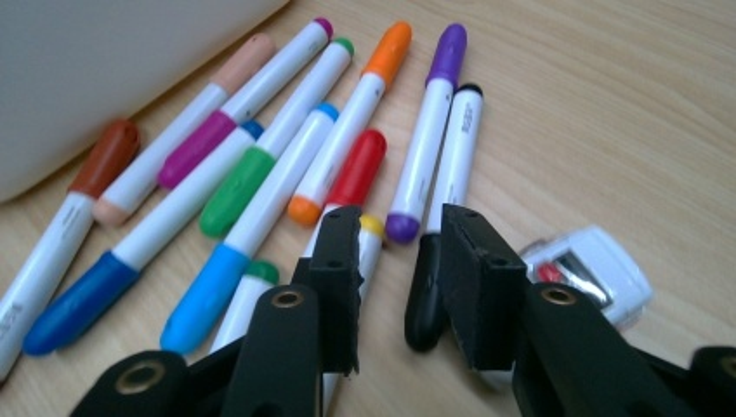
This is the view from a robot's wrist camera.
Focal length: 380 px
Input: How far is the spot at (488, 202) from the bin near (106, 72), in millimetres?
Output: 191 mm
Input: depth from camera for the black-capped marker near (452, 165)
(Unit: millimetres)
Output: 171 mm
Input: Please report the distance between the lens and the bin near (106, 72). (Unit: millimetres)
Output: 178 mm
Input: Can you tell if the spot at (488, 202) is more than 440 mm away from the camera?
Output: no
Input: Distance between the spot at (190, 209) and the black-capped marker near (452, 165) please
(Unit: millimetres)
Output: 123 mm
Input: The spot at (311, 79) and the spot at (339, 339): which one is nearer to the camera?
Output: the spot at (339, 339)
